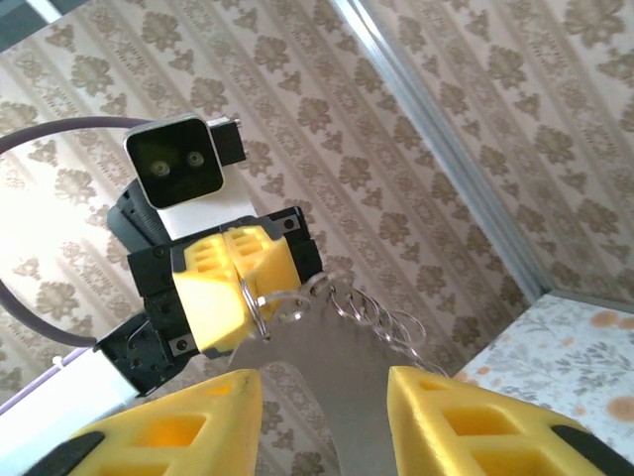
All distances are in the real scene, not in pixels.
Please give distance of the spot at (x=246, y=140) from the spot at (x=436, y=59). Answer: Approximately 364 millimeters.
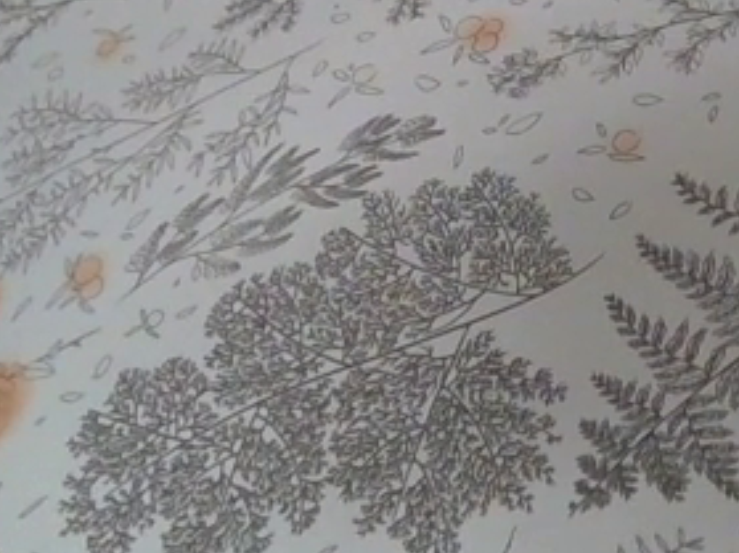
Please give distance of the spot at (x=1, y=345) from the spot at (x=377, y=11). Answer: Approximately 160 millimeters.
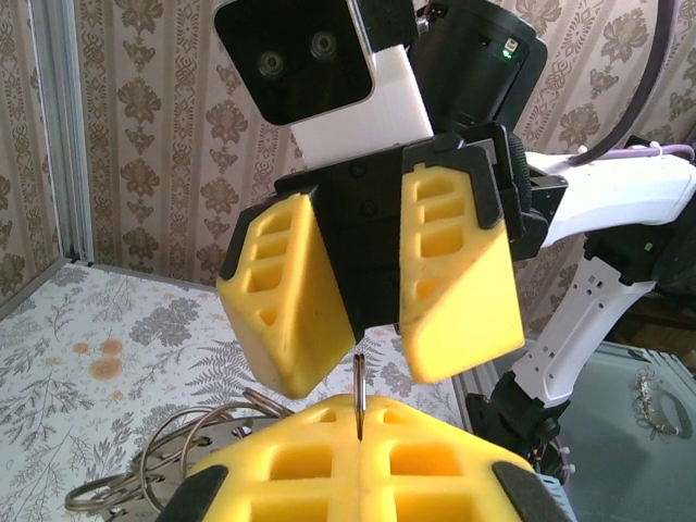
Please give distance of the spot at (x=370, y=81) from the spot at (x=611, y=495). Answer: Approximately 720 millimeters.
